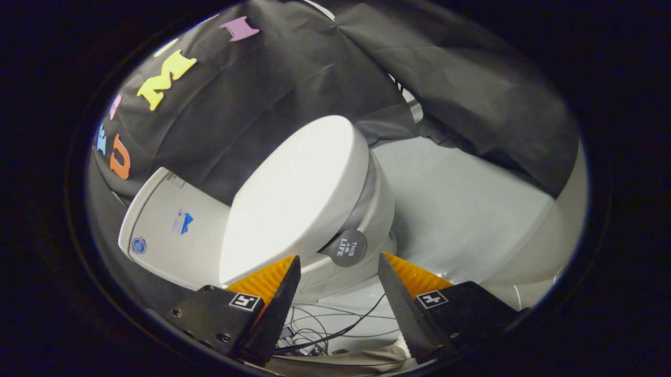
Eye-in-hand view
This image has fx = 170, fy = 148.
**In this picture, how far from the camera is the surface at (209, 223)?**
41.8 cm, roughly.

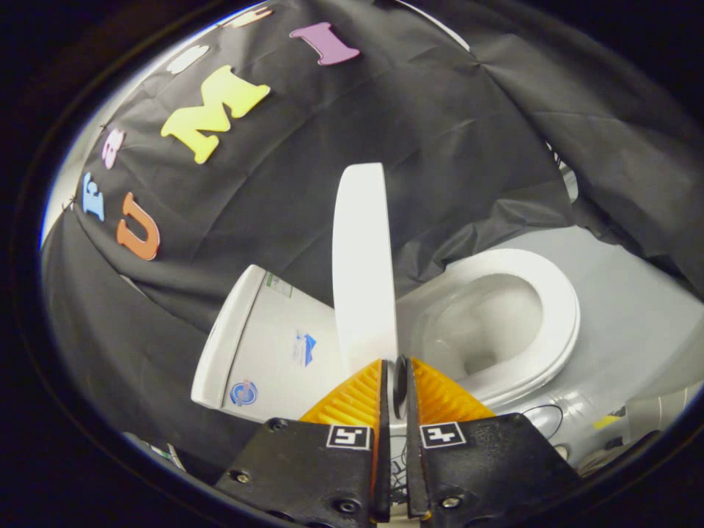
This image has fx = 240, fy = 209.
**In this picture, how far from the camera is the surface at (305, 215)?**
77.8 cm, roughly.

